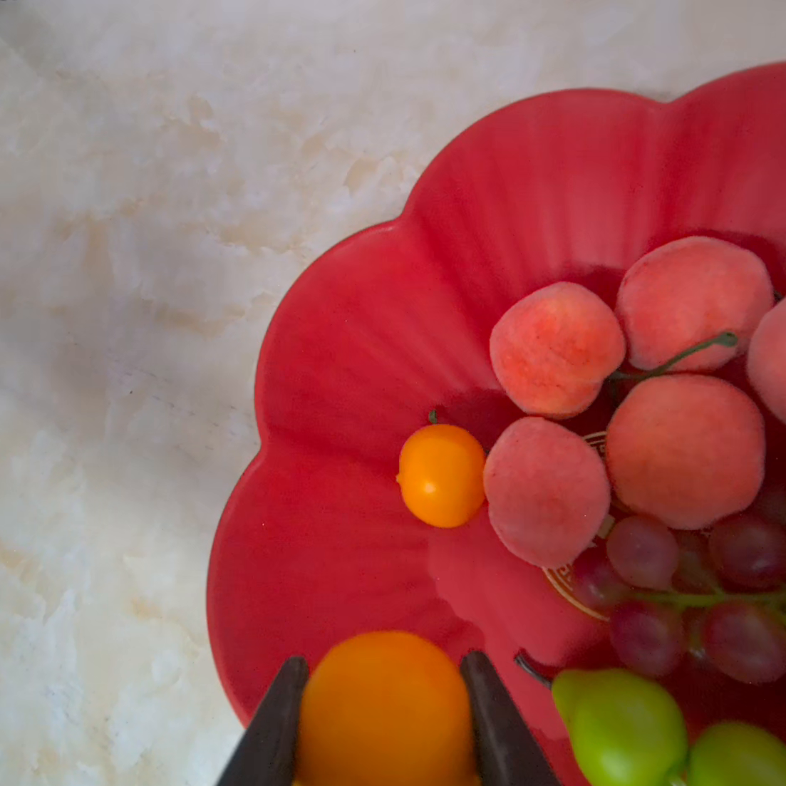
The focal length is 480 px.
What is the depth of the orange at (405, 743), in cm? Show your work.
Actual span ≈ 2.7 cm
Edges: (297, 743), (473, 743)
Span in pixels = 473 - 297 = 176 px
Depth = focal length · actual span / span in pixels = 480 · 2.7 / 176 = 7.4 cm
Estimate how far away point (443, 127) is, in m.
0.24
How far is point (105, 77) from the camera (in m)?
0.35
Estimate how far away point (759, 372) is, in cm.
12.7
